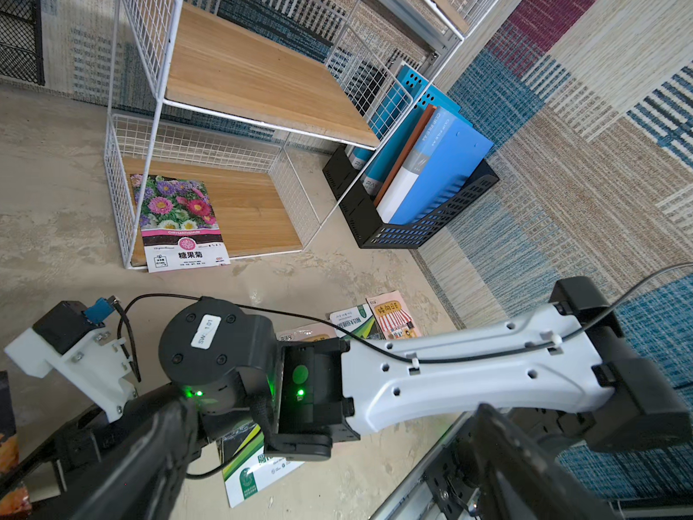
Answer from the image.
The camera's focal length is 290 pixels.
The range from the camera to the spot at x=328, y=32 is 60 centimeters.
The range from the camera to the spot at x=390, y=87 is 68 centimeters.
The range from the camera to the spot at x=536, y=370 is 21 centimeters.
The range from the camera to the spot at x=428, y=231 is 81 centimeters.
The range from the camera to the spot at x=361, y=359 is 24 centimeters.
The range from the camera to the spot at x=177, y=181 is 48 centimeters.
